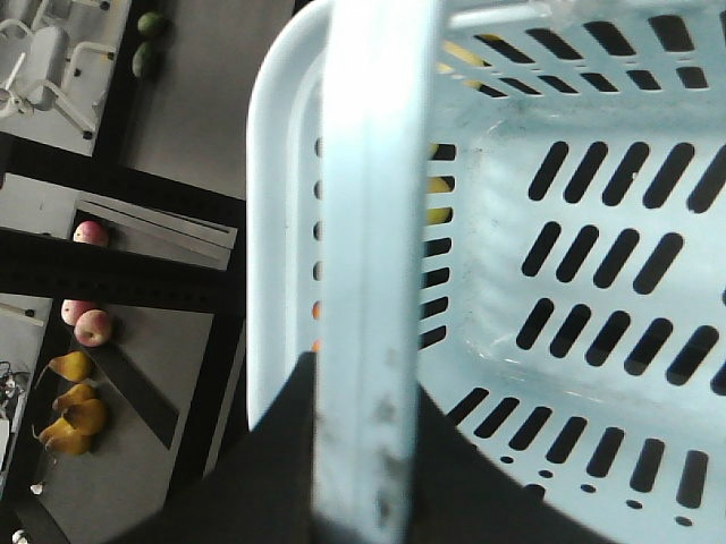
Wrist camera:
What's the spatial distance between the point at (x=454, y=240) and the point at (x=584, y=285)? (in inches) 2.7 inches
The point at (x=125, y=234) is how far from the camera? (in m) 1.363 metres
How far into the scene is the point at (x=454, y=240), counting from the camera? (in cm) 29.8 centimetres
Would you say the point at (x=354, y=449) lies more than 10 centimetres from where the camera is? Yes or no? no
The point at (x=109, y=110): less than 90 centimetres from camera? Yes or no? no
